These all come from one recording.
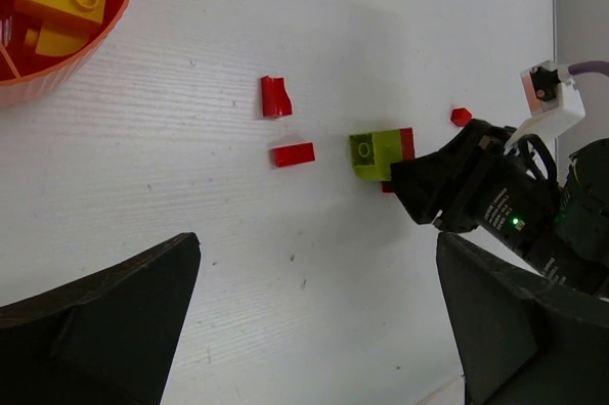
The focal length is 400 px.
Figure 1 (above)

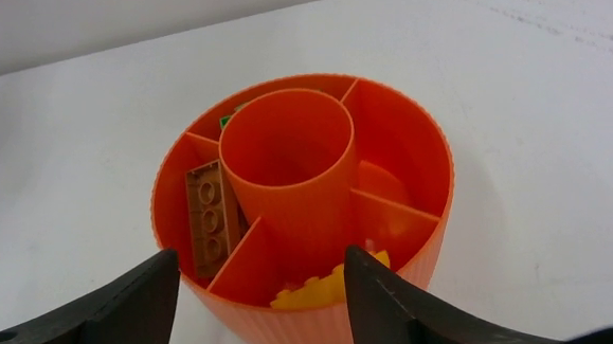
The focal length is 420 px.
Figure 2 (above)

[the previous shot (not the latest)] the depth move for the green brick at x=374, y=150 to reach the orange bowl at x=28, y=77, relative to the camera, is closer
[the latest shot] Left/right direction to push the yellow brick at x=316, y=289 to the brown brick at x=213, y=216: left.
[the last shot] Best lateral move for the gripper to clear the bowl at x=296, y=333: left.
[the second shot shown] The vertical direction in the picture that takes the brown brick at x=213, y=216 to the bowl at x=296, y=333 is down.
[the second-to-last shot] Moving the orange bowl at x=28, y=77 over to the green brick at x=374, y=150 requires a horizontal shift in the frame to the right.
